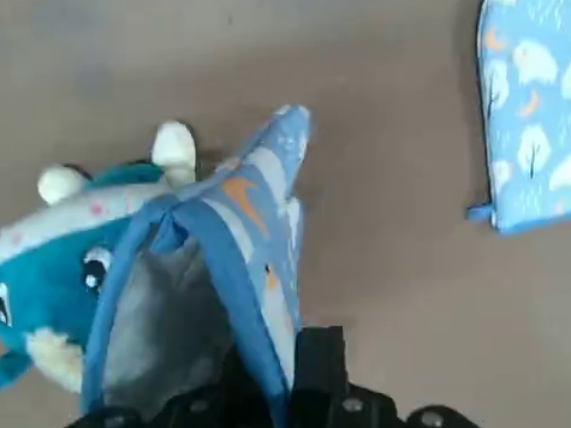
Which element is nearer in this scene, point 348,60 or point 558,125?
point 348,60

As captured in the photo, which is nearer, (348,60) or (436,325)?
(348,60)

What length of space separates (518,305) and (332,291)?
0.239m

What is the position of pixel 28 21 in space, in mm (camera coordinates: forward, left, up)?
(366, 196, 148)

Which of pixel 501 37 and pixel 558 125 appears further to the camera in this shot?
pixel 558 125

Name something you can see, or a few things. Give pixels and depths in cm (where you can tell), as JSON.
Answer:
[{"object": "doll", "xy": [42, 274], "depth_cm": 26.7}, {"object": "mitt", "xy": [235, 262]}]

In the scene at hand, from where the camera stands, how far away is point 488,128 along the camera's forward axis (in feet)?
1.414

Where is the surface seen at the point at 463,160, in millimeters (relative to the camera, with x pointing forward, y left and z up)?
(457, -180, 54)

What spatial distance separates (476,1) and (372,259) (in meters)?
0.267

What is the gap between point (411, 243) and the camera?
1.607 feet

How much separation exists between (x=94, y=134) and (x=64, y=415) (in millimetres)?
323

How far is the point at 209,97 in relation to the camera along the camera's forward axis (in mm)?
404

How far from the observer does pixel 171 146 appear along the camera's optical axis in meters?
0.392

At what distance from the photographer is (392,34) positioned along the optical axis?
1.306ft

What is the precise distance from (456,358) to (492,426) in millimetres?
150

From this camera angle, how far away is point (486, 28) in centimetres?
38.6

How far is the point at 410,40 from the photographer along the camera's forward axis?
1.320ft

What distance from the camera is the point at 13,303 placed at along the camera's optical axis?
0.880ft
